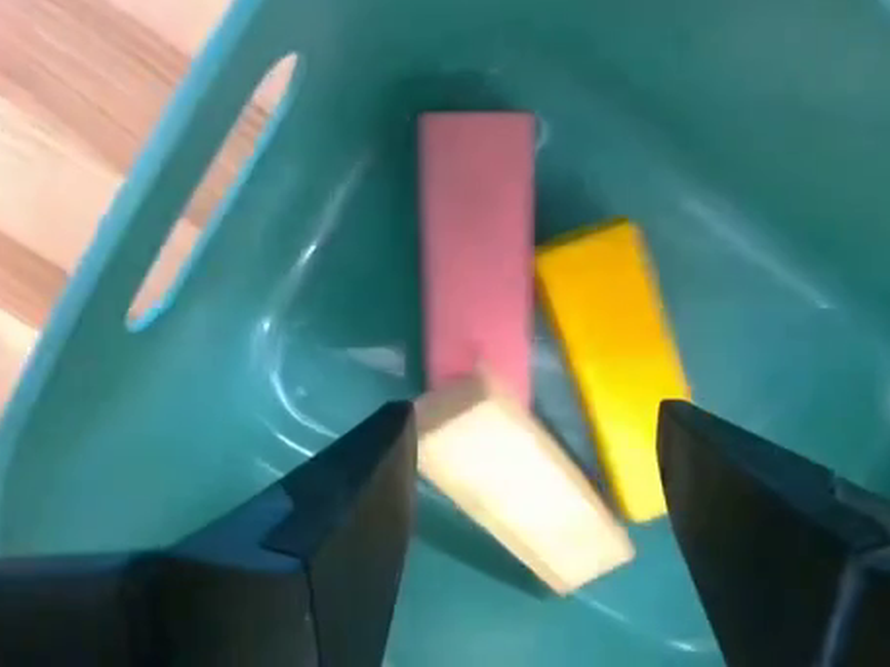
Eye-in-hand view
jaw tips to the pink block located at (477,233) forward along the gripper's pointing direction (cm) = 3.3
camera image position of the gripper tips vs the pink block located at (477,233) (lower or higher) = lower
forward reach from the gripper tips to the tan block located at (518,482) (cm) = 2.1
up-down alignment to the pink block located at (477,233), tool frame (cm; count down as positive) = -2.6
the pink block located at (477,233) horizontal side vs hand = left
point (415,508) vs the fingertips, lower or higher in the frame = lower
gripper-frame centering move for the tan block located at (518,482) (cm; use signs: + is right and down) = [-0.3, 2.6]
